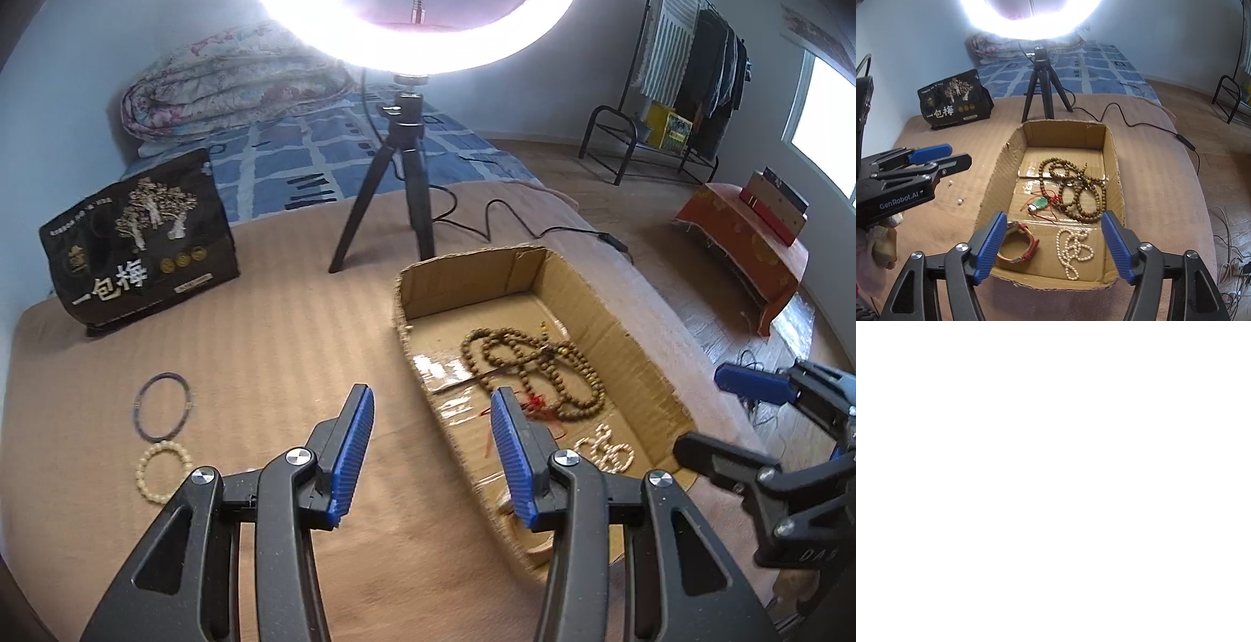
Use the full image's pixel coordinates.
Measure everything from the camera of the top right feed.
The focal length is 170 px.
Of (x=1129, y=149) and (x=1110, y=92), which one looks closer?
(x=1129, y=149)

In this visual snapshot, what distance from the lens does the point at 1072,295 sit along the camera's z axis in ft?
0.57

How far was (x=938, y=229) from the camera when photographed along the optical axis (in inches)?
9.72

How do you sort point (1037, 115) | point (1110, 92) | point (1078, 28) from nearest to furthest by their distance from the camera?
1. point (1037, 115)
2. point (1110, 92)
3. point (1078, 28)

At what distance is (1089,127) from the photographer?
0.30 meters

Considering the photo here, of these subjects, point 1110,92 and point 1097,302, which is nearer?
point 1097,302

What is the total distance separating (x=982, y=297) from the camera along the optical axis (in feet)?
0.56

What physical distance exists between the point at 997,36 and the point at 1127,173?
3.511ft

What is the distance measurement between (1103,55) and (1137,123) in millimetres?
750

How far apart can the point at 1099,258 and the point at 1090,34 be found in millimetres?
1563

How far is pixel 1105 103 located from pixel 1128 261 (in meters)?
0.45

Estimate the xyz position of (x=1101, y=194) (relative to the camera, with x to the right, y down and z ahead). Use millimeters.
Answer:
(77, 54, 264)

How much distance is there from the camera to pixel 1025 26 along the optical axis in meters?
0.23

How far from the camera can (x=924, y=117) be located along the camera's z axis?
1.394ft

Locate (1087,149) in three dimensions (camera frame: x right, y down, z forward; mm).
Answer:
(67, -21, 332)

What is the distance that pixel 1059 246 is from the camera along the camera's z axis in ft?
0.70

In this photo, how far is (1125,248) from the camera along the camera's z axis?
72mm
